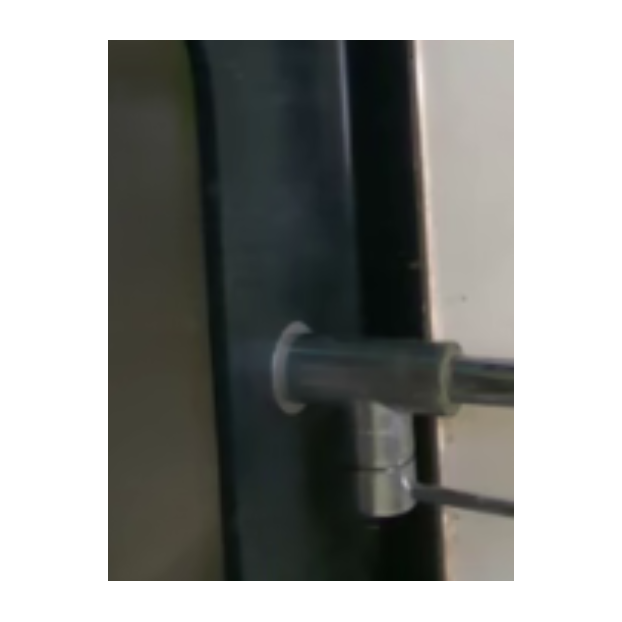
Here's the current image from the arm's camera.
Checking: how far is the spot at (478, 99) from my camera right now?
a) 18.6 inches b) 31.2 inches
a
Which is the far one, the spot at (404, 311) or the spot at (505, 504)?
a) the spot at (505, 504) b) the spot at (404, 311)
b
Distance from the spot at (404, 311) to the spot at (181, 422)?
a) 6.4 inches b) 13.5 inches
a
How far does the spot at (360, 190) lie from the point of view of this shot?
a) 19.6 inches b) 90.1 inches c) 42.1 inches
a
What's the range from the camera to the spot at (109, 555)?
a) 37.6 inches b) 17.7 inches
b
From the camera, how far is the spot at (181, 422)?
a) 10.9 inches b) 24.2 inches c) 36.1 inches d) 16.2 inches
d
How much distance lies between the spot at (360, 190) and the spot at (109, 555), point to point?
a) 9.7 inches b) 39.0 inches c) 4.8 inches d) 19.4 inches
a
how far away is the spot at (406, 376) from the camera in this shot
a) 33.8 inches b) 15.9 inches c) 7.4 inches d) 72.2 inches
b
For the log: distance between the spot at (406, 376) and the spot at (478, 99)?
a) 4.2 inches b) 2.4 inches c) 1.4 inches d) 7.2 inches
d
